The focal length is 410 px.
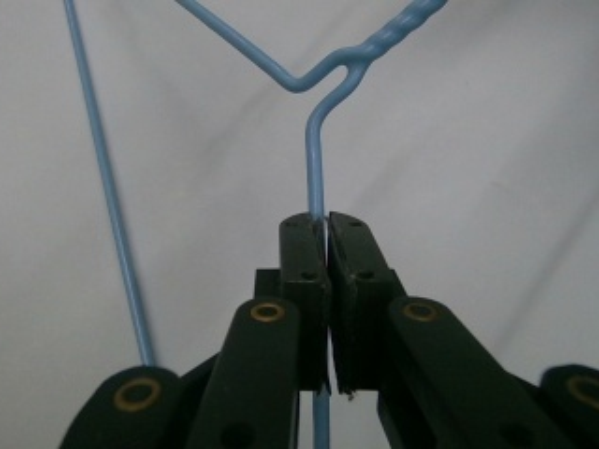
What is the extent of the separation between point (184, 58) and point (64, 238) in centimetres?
10.3

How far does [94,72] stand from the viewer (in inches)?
7.66

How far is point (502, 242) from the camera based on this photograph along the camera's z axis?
171 mm

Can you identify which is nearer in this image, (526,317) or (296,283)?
(296,283)

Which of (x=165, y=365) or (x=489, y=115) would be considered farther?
(x=489, y=115)

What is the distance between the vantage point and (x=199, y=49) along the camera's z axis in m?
0.200

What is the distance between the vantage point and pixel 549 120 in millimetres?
190

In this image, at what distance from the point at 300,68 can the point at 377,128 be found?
4.8 cm

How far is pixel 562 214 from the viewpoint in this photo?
0.176 metres

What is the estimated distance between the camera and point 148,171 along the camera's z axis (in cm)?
17.7

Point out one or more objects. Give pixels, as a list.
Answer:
- hanger (315, 159)

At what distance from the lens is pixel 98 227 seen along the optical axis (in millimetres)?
168

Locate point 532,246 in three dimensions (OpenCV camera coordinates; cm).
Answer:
(9.5, 0.9, 17.1)

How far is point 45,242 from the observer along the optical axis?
165 mm

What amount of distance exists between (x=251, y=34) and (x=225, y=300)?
134 mm

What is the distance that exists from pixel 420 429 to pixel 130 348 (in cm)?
12.3

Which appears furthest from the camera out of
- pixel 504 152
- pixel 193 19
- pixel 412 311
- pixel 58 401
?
pixel 193 19

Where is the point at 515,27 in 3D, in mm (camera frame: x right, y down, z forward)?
(108, -99, 208)
